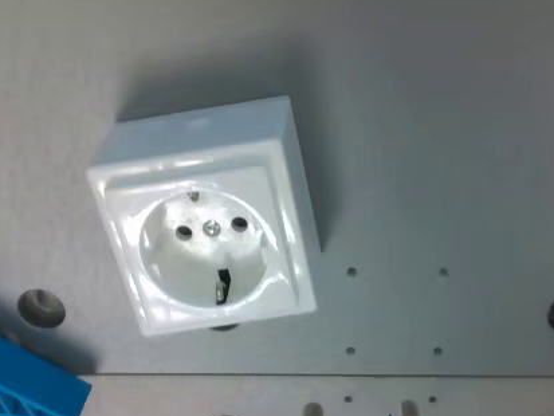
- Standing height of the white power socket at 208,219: 5.2 centimeters
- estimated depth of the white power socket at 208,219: 27.1 centimeters
